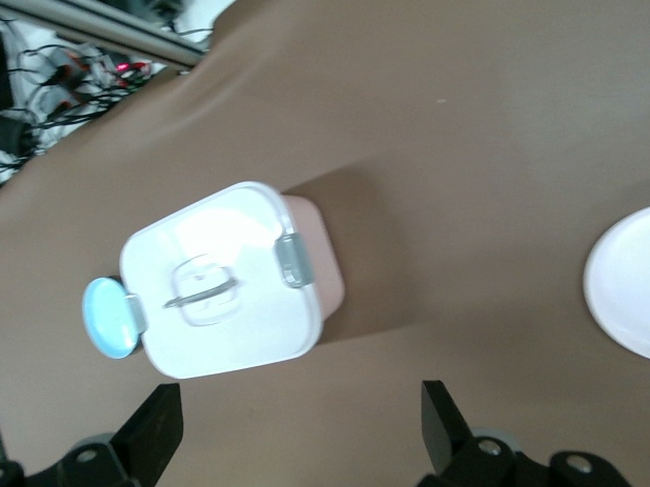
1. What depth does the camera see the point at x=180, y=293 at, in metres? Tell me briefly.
From where the picture was taken, the point at x=180, y=293 is about 0.597 m away.
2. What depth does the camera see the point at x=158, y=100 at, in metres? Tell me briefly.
From where the picture was taken, the point at x=158, y=100 is about 0.766 m away.
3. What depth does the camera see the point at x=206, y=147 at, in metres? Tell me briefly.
From where the picture was taken, the point at x=206, y=147 is about 0.730 m away.
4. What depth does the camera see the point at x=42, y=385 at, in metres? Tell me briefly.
From where the picture was taken, the point at x=42, y=385 is about 1.120 m away.
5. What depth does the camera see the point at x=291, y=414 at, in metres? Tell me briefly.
From where the picture was taken, the point at x=291, y=414 is about 0.731 m away.
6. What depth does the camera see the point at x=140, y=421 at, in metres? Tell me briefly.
From where the picture was taken, the point at x=140, y=421 is about 0.122 m away.
